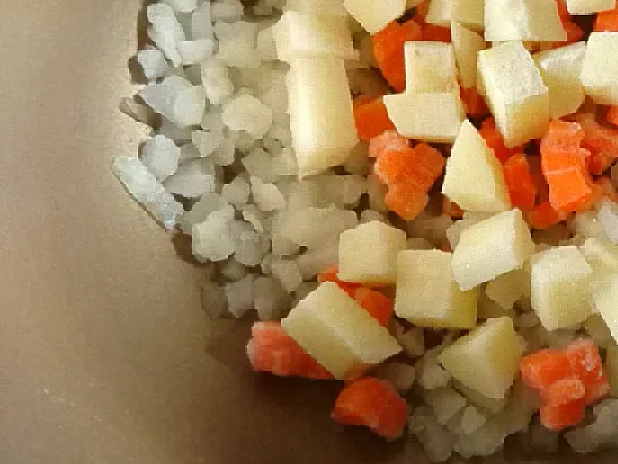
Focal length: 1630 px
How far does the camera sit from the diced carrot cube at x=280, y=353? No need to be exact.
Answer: Roughly 0.30 m from the viewpoint.
